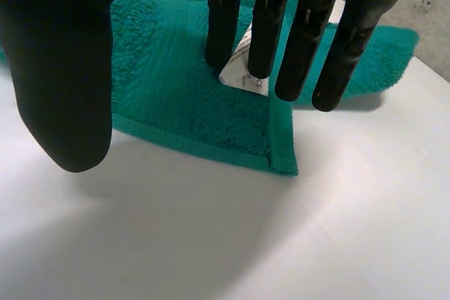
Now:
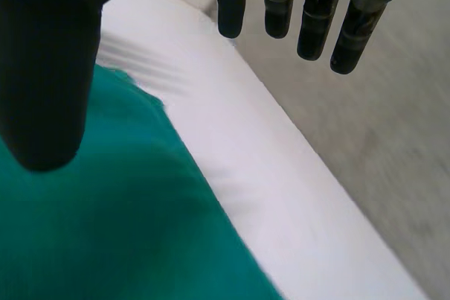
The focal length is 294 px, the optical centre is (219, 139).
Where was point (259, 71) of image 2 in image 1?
out of view
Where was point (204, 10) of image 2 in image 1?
out of view
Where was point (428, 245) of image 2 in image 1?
[430, 20]
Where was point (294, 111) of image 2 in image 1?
out of view
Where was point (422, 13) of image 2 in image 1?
out of view
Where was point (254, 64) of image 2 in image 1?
out of view
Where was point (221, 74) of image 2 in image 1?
out of view
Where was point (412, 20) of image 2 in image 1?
out of view
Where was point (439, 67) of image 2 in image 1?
out of view
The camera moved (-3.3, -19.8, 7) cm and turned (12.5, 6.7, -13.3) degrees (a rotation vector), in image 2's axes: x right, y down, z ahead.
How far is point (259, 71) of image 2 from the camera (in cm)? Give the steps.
Same point in image 1: out of view, so can't triangulate
Depth ~ 76.9 cm
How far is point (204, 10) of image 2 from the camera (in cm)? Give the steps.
Same point in image 1: out of view, so can't triangulate
Depth ~ 87.9 cm
